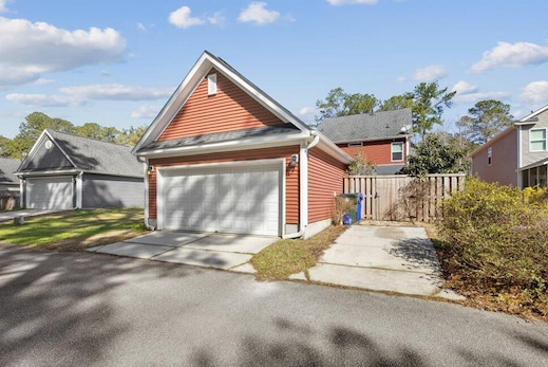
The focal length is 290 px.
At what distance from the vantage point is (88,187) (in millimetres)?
19416

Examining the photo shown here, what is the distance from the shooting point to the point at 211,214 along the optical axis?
9.39 meters

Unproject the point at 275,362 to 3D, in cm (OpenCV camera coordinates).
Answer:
(1, 163, 253)

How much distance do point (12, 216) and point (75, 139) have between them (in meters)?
8.30

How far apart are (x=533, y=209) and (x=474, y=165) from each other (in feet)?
94.5

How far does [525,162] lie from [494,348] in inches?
753

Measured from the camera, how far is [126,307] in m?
3.86

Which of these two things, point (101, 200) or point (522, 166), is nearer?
point (522, 166)

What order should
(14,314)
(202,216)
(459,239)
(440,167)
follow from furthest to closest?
(440,167), (202,216), (459,239), (14,314)

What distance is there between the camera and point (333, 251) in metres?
6.60

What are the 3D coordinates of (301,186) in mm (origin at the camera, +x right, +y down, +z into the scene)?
(779, 105, 7909)

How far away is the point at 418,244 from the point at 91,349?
6880 mm

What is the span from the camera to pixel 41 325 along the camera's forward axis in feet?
11.1

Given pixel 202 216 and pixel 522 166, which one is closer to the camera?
pixel 202 216

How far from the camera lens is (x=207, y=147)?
29.4 feet

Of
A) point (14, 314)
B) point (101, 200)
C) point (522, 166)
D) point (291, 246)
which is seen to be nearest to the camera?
point (14, 314)

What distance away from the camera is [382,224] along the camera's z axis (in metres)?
10.7

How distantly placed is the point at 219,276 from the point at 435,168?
1252 cm

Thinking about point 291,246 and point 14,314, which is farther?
point 291,246

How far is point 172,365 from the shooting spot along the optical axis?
8.28 ft

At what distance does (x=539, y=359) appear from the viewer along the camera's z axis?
242 cm

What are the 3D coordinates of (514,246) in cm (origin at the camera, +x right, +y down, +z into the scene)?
(322, 85, 365)

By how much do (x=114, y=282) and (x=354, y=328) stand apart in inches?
158
